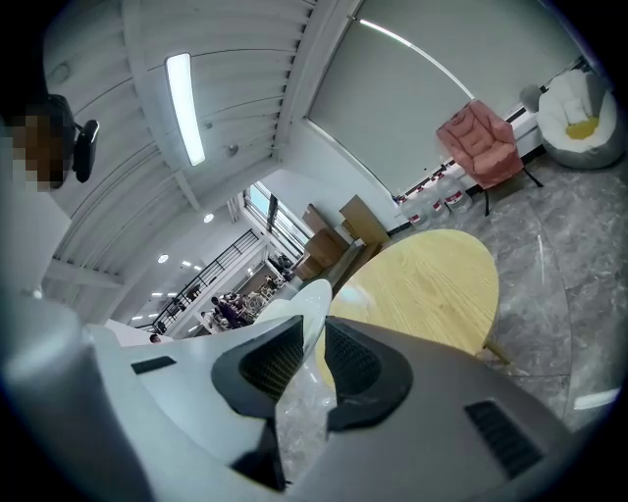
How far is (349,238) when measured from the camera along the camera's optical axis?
3.07 metres

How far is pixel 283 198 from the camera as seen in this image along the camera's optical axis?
12.402 feet

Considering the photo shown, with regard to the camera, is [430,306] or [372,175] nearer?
[430,306]

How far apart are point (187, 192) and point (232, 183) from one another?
35.72 inches

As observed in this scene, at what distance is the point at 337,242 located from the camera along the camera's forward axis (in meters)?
3.08

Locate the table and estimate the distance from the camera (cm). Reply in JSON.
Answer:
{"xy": [421, 285], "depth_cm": 31.5}

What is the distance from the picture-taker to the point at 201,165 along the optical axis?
5.308ft

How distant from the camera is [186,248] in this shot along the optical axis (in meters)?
4.62

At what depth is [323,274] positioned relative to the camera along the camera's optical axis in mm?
2949

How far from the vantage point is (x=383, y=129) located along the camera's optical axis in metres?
1.53

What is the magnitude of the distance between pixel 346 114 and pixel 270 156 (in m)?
1.80

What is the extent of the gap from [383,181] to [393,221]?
2.100ft

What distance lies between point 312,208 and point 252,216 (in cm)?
345.6

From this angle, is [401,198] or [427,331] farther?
[401,198]

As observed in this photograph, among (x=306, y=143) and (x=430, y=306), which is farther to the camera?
(x=306, y=143)

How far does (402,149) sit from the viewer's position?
154.4cm

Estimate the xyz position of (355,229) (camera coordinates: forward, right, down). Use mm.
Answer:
(2823, 803, -279)

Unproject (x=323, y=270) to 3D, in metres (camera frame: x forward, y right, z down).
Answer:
(3.185, 0.192, 0.564)
